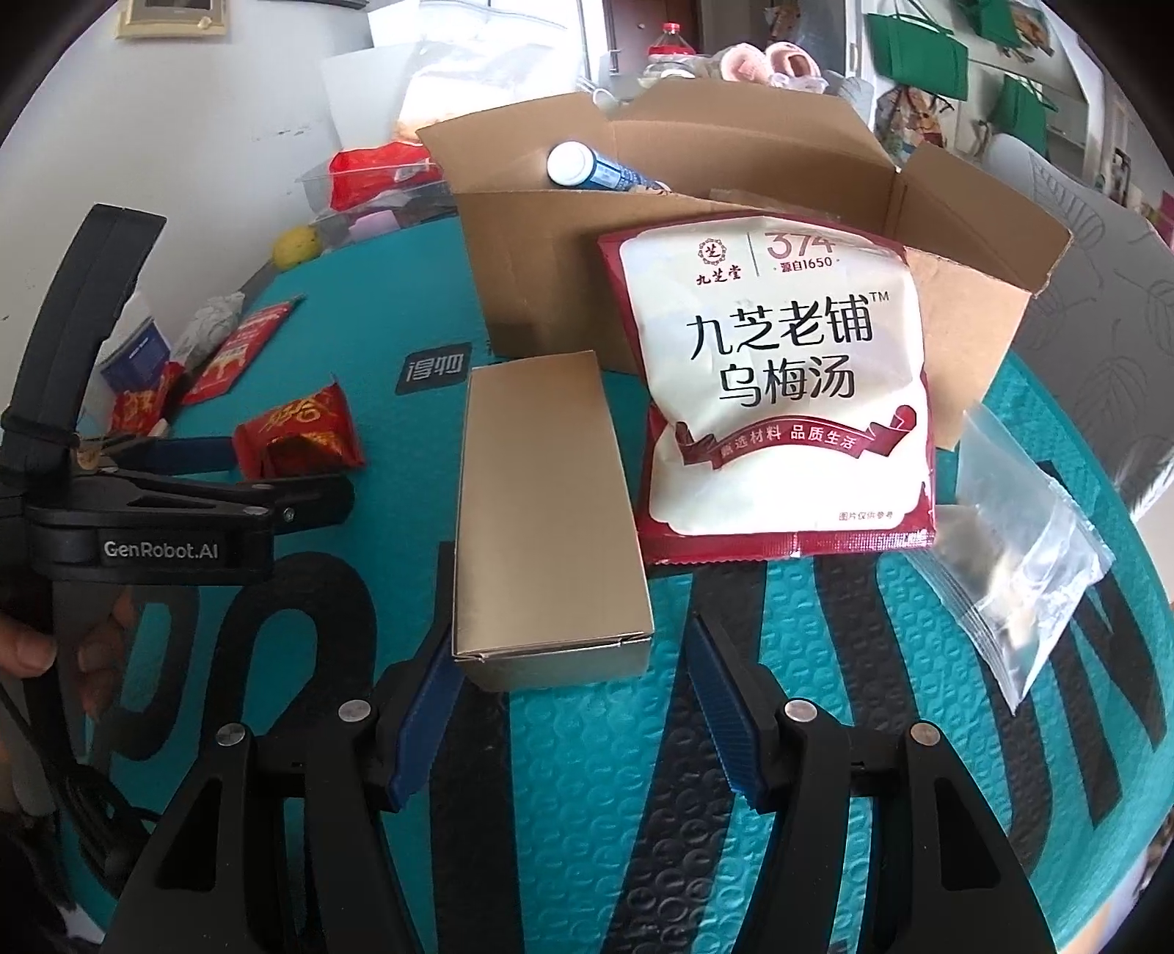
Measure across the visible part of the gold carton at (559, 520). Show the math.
Actual size: about 4.5 cm
Edge pixels: (456, 532), (632, 513)
Apparent size = sqrt((632 - 456)^2 + (532 - 513)^2) = 177 px
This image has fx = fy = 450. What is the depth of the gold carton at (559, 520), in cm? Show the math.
Distance from the camera = focal length * actual size / apparent size = 450 * 4.5 / 177 = 11.4 cm
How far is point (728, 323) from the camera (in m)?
0.117
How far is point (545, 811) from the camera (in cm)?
9.9
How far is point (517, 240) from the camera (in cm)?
15.6
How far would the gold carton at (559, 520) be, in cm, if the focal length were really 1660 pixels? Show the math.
Distance from the camera = focal length * actual size / apparent size = 1660 * 4.5 / 177 = 42.2 cm
